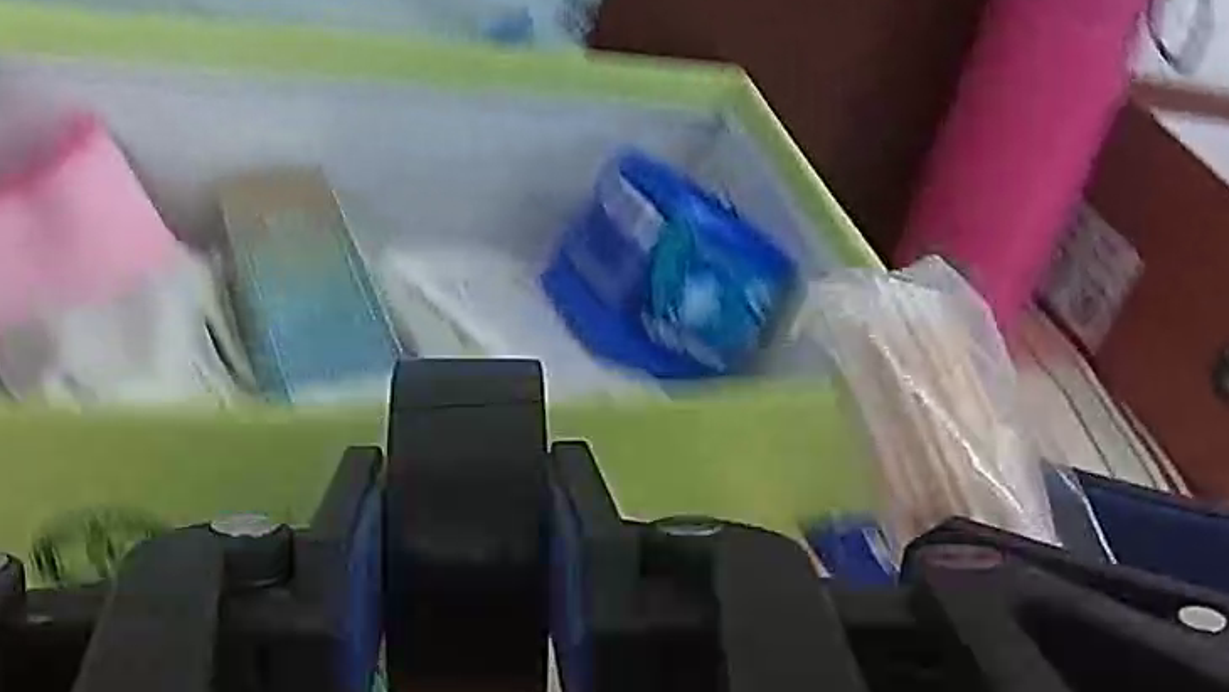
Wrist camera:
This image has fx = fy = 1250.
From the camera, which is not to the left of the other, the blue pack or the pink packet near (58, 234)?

the blue pack

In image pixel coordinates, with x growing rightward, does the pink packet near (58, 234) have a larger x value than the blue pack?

no

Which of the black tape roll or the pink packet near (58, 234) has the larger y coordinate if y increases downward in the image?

the black tape roll

